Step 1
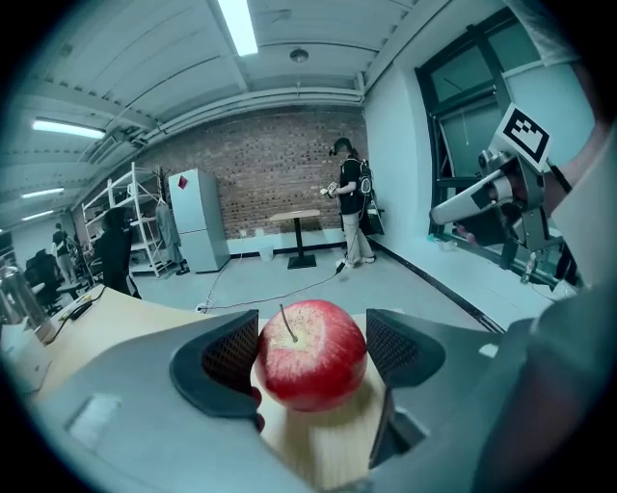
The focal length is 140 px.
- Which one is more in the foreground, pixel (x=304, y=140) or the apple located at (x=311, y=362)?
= apple located at (x=311, y=362)
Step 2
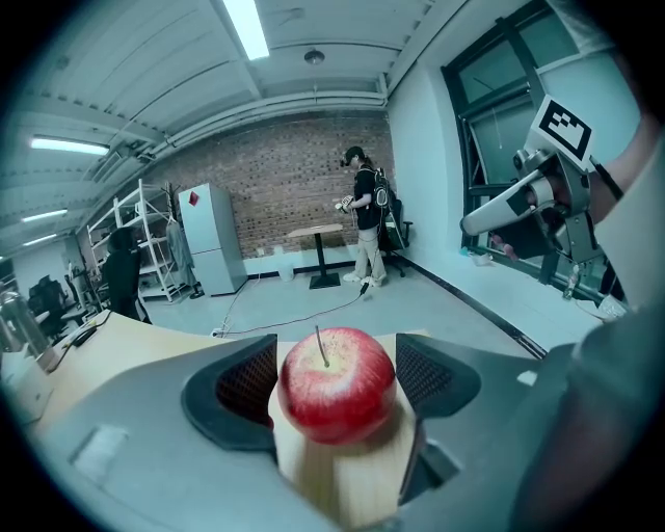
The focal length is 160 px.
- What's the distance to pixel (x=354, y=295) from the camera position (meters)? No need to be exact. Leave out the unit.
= 1.7
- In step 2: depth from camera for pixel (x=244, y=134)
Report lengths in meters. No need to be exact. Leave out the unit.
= 1.8
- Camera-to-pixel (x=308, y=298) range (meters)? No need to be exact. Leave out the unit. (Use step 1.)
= 1.4
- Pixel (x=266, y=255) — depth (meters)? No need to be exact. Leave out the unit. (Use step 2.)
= 2.4
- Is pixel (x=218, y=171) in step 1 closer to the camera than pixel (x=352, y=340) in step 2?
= no
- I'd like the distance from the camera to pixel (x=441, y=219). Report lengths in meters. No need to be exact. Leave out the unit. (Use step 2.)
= 1.5
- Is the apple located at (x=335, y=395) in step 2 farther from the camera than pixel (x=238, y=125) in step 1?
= no
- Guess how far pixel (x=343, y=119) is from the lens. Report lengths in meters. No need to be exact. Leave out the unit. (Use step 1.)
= 2.0
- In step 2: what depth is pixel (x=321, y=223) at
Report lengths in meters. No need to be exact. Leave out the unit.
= 2.4
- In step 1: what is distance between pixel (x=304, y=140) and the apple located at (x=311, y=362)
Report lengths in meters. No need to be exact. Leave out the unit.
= 2.6
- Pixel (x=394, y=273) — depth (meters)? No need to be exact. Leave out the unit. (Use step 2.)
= 2.1
